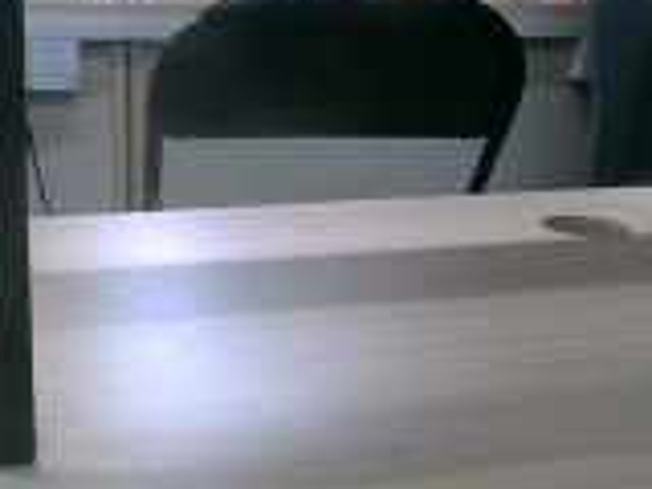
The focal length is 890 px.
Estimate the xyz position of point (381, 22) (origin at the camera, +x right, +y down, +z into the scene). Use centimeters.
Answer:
(5.5, -24.3, 99.8)

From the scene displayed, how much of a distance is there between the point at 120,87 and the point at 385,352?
4.171 ft

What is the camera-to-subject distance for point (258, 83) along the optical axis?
1.00 meters

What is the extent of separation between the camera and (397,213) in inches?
22.39

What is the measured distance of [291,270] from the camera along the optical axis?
443 mm

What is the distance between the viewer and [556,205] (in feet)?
2.00

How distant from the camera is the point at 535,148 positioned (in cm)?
176.0

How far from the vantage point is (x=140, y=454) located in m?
0.27

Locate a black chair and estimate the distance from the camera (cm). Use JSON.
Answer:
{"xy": [336, 91], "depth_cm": 103.5}

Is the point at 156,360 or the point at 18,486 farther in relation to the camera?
the point at 156,360

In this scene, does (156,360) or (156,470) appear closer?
(156,470)

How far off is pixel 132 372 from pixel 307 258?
16.2 cm

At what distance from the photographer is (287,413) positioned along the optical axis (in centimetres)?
29.9

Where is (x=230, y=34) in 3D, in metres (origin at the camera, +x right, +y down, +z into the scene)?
(-0.106, -0.225, 0.951)

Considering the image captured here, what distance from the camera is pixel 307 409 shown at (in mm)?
303

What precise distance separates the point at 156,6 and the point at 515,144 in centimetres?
71.4

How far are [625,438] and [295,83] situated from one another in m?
0.76

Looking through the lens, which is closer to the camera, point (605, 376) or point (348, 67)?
point (605, 376)
